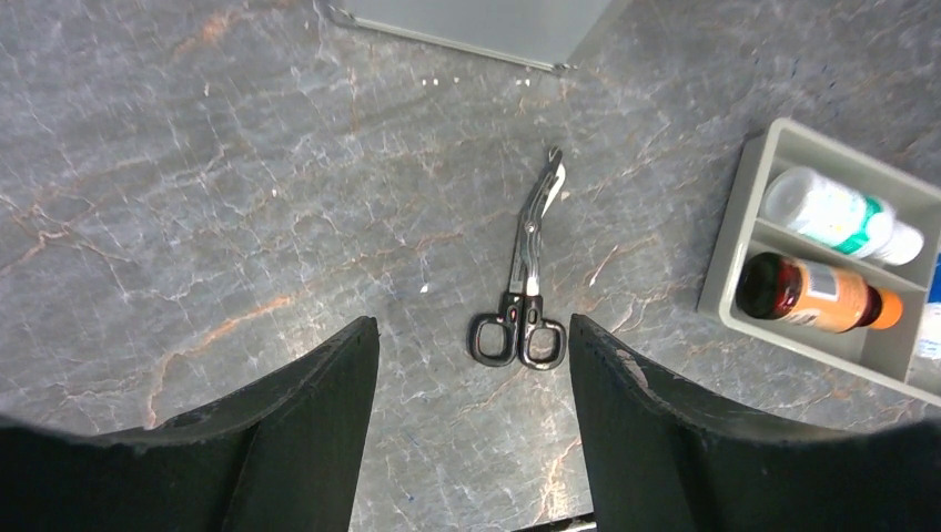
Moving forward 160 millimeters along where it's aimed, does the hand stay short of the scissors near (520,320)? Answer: no
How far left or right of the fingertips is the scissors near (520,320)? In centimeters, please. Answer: right 3.0
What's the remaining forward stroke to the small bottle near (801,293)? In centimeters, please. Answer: 9.3
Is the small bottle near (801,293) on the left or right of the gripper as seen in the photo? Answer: right
